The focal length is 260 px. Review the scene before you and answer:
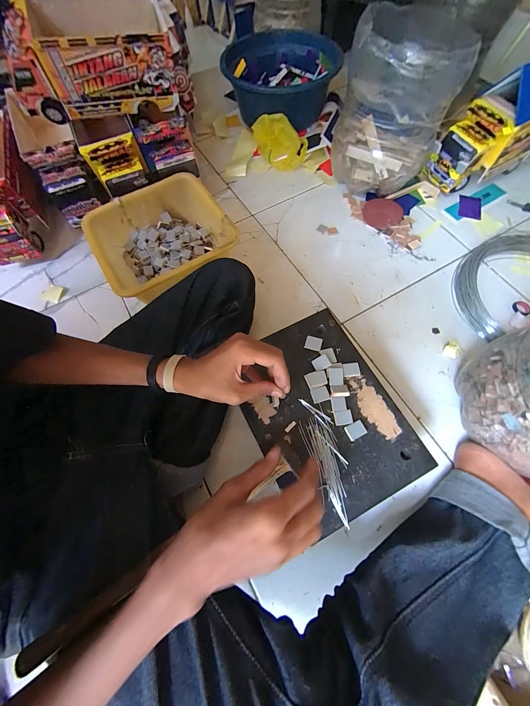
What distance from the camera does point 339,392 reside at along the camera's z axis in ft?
1.229

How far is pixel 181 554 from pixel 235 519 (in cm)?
5.3

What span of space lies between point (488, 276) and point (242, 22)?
123.2cm

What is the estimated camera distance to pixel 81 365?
1.057 ft

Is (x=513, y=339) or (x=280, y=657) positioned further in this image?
(x=513, y=339)

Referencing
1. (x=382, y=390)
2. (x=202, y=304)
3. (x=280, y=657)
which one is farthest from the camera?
(x=202, y=304)

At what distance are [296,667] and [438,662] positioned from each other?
167mm

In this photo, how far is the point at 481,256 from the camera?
0.628 meters

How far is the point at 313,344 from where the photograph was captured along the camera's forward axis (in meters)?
0.413

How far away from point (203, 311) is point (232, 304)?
0.173 feet

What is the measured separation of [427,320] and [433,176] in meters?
0.429

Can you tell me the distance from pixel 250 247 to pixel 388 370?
0.445 meters

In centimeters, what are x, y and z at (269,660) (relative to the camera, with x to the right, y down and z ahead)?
(0.5, 30.0, 25.6)

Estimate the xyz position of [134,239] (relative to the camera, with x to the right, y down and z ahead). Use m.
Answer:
(-0.314, -0.272, 0.632)

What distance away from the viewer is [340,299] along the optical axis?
1.988ft

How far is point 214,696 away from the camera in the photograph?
23.7 centimetres

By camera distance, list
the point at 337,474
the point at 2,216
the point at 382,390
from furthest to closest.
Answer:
the point at 2,216 > the point at 382,390 > the point at 337,474

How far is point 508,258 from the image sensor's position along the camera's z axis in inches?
24.73

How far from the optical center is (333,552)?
16.93 inches

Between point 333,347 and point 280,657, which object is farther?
point 333,347

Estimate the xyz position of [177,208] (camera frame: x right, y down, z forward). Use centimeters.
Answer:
(-21.6, -35.6, 64.6)

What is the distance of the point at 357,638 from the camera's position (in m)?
0.274

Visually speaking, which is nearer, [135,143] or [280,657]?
[280,657]
